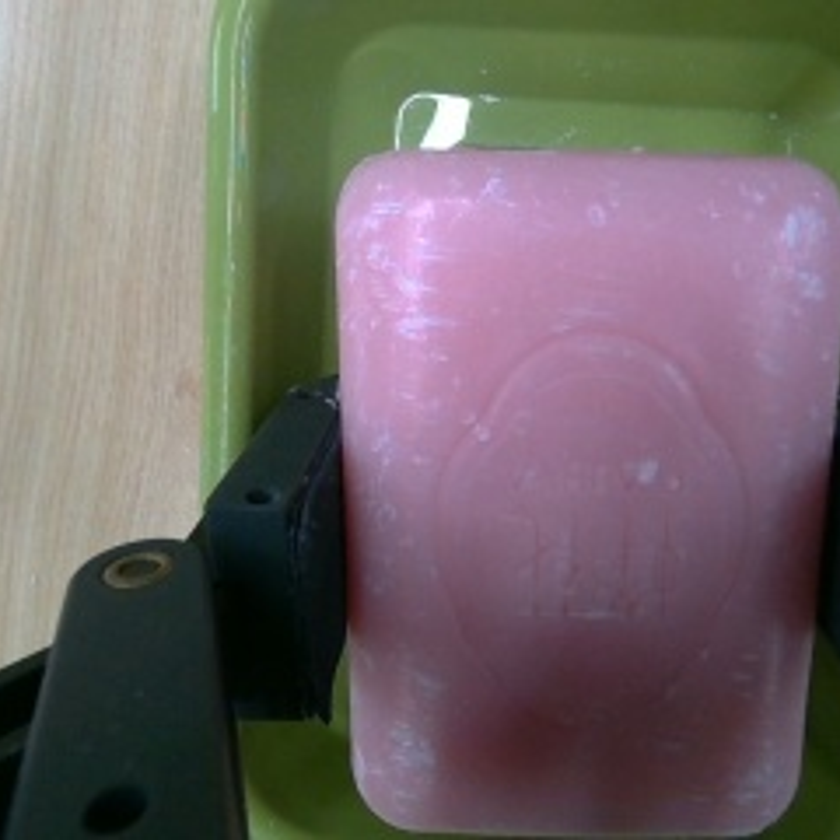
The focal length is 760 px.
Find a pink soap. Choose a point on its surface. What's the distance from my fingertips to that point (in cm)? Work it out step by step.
Where the fingertips would meet: at (561, 433), depth ≈ 11.2 cm
Pink soap: at (593, 295), depth ≈ 6.6 cm
Forward = object depth - fingertip depth = 6.6 - 11.2 = -4.6 cm
Right of the fingertips ≈ -0.1 cm
Down from the fingertips ≈ -1.3 cm
Total distance = sqrt(forward^2 + right^2 + down^2) = sqrt((-4.6)^2 + (-0.1)^2 + (-1.3)^2) = 4.8 cm
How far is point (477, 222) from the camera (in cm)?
6.6
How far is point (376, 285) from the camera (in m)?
0.068
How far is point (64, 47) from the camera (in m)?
0.129
